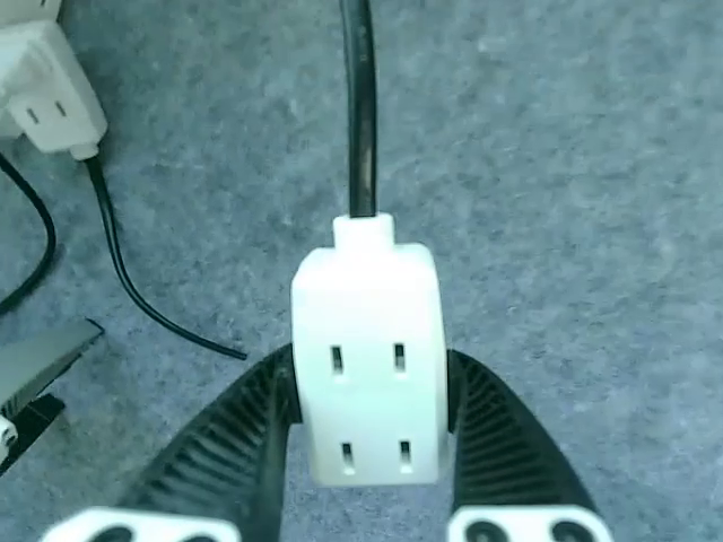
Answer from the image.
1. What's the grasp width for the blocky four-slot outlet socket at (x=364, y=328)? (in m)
0.034 metres
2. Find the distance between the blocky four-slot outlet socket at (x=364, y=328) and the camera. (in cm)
10.9 centimetres
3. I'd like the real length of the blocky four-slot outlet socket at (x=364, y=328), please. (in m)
0.061 metres
